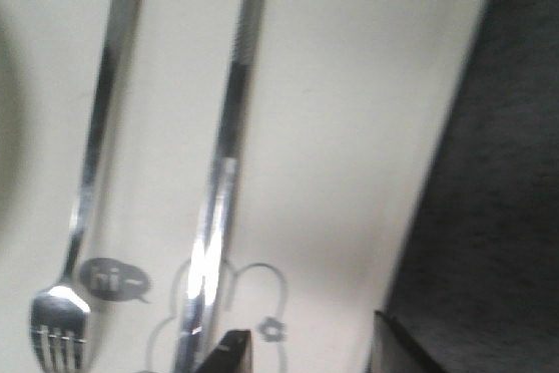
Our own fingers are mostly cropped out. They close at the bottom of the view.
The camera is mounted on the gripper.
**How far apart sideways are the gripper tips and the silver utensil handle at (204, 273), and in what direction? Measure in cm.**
Left by 4.7 cm

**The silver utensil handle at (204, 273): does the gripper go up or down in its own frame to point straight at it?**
Down

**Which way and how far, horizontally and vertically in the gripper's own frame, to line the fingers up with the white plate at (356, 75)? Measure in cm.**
Right by 1.6 cm and up by 5.9 cm

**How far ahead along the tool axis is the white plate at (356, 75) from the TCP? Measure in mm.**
About 103 mm

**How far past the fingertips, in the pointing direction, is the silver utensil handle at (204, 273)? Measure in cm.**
About 9.2 cm

